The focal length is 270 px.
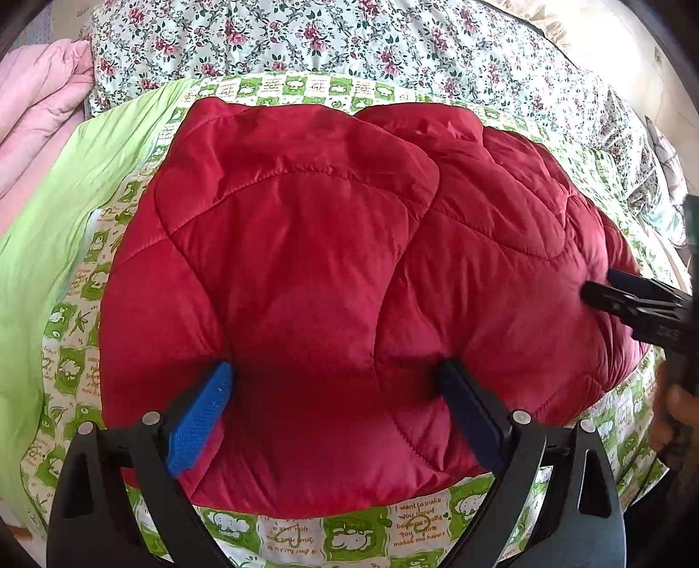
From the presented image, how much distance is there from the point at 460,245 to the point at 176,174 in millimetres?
172

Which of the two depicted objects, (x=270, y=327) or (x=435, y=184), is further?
(x=435, y=184)

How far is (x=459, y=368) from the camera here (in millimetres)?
86

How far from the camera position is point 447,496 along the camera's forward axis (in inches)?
4.81

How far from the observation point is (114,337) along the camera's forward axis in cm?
9.0

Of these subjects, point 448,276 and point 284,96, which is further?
point 284,96

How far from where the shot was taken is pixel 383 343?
9.3cm

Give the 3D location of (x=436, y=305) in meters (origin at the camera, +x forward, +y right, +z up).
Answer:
(0.098, 0.038, -0.007)

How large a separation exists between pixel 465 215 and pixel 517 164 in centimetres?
12.3

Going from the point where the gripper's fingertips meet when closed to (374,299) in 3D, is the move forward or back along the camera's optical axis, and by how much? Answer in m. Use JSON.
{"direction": "back", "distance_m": 0.032}

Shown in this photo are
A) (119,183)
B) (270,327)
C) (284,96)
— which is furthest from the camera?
(284,96)

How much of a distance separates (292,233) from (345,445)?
0.281ft

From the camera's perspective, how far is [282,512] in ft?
0.258

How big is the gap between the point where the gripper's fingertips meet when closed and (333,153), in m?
0.116

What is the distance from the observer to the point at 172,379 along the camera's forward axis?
8.7 centimetres

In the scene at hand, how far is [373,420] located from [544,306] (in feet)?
0.307

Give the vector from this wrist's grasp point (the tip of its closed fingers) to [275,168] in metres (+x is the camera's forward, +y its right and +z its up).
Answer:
(0.008, -0.034, 0.101)

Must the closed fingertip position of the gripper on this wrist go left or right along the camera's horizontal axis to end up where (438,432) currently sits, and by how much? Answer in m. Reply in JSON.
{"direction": "right", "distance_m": 0.039}

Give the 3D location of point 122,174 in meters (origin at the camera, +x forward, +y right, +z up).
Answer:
(0.275, -0.313, 0.163)

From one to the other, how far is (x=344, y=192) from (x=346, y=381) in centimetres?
8.8

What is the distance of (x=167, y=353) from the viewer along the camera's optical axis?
0.296 feet

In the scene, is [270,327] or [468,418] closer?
[468,418]

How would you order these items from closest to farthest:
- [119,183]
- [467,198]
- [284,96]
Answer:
[467,198] < [119,183] < [284,96]

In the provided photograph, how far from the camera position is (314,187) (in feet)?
0.423

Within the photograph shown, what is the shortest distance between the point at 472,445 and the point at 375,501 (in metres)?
0.047

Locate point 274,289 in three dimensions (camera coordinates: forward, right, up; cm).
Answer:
(10.0, -2.4, -0.1)

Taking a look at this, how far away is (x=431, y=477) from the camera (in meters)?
0.085
